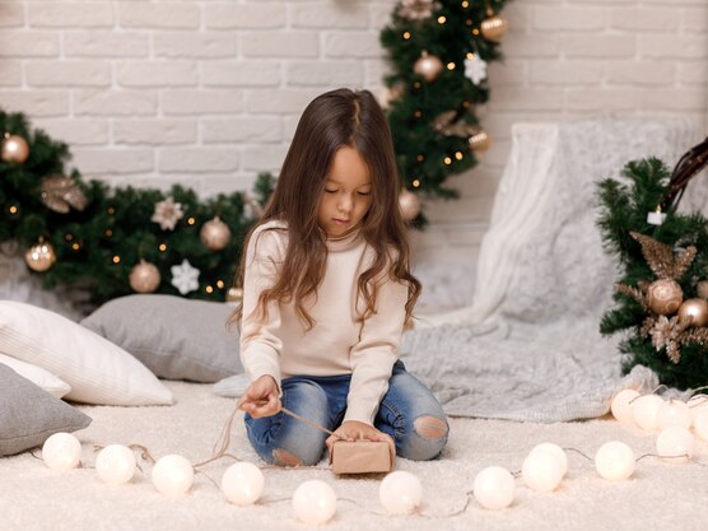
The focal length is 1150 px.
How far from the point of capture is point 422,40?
3.31 metres

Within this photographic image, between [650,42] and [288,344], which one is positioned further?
[650,42]

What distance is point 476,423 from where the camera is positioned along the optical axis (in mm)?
2230

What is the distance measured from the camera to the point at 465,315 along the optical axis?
10.4 ft

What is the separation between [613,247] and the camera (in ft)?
8.38

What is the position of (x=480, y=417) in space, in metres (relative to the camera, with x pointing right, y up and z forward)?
(0.25, -0.30, 2.26)

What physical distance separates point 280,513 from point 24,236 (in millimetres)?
1633

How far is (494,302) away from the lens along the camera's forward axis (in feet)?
10.2

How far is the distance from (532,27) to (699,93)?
0.65 metres

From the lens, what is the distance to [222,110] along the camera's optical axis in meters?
3.41

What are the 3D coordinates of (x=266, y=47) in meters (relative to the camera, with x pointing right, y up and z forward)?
(-0.26, 0.64, 3.41)

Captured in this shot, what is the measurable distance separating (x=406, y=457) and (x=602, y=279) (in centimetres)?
122

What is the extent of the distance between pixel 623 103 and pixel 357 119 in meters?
2.09

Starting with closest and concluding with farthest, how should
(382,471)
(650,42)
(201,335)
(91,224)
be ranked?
(382,471)
(201,335)
(91,224)
(650,42)

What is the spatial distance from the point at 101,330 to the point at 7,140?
27.0 inches

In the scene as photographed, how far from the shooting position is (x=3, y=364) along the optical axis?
2.07 metres

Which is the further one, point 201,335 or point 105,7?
point 105,7

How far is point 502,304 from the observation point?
3120 millimetres

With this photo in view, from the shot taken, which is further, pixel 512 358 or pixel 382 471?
pixel 512 358

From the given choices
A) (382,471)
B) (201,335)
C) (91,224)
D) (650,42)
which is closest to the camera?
(382,471)

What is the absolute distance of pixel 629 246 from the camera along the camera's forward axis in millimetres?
2481

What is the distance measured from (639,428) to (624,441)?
0.09 meters

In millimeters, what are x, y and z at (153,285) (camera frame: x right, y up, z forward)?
(-542, -55, 3118)
